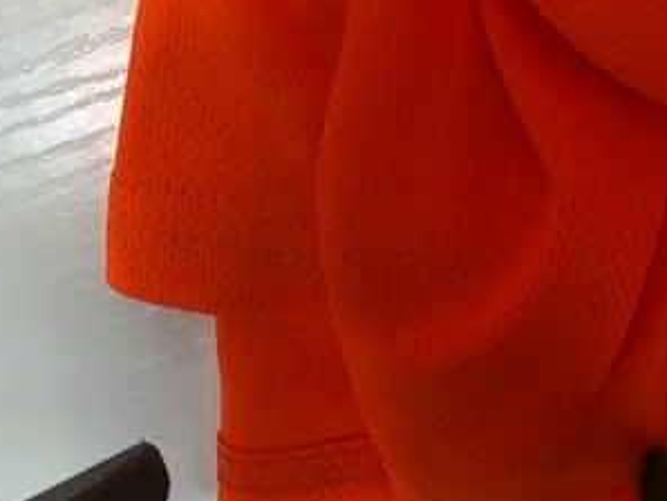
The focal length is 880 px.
Give me the range from the camera to the surface at (88, 419).
A: 2.0 cm
B: 17.5 cm
C: 4.1 cm
D: 8.5 cm

B

Compute the depth of the surface at (191, 126) in camera coordinates.
A: 13.1 cm
B: 8.1 cm

A

distance camera the surface at (325, 227)
A: 6.5 cm
B: 3.4 cm
C: 24.6 cm
D: 12.7 cm

D

depth of the surface at (339, 59)
A: 12.5 cm
B: 6.0 cm

A

